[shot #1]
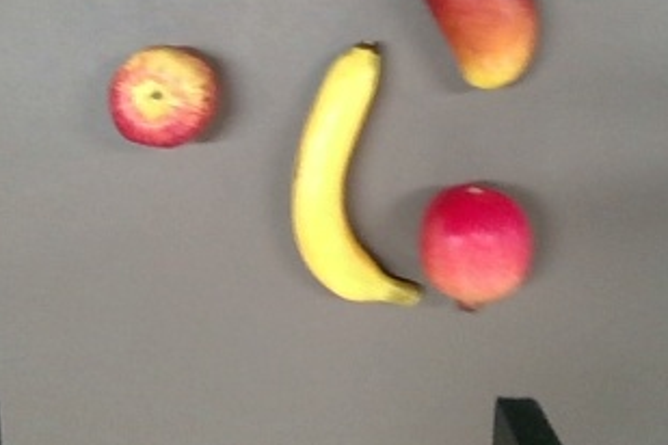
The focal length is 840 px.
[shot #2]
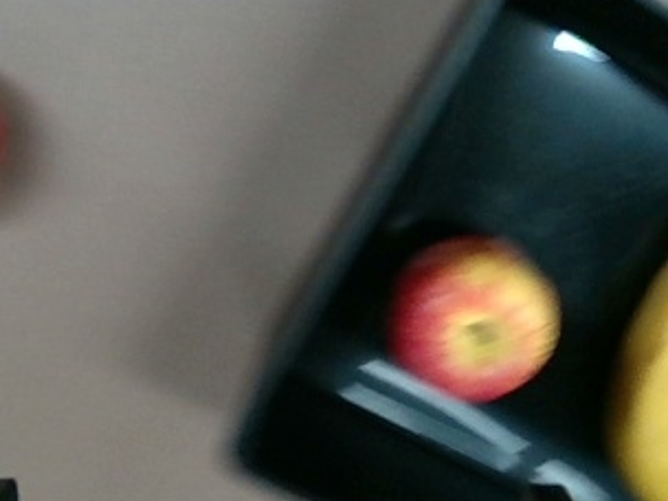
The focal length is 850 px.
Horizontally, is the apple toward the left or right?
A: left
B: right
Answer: B
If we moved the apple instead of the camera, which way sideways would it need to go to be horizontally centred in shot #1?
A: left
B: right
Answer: B
